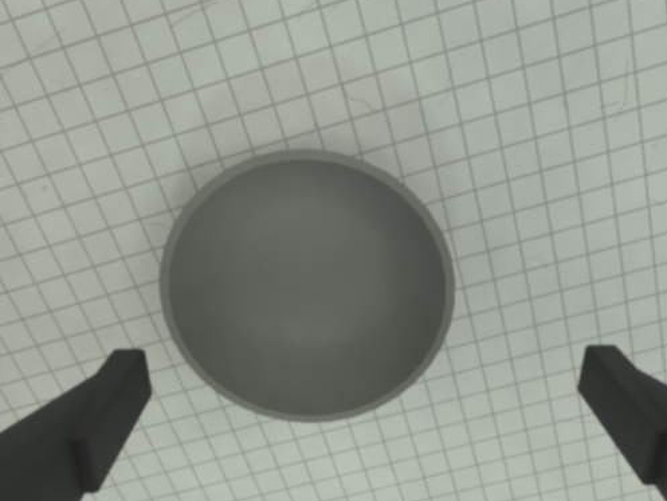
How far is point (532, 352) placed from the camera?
0.651 ft

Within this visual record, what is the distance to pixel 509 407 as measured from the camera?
8.12 inches

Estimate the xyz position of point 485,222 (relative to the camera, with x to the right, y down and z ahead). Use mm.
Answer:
(53, -10, 184)

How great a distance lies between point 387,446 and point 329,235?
94 mm

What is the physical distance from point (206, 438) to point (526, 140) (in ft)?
0.546

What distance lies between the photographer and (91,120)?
0.177 meters

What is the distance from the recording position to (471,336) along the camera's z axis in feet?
0.647

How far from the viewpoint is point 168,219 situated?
0.611ft

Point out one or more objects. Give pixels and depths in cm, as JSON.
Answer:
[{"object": "bowl", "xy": [306, 285], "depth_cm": 18.8}]

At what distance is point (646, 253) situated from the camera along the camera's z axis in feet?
0.608

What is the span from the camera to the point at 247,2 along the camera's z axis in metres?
0.165

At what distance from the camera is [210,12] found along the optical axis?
16.6 centimetres

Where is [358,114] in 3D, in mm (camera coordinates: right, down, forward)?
(8, -44, 174)
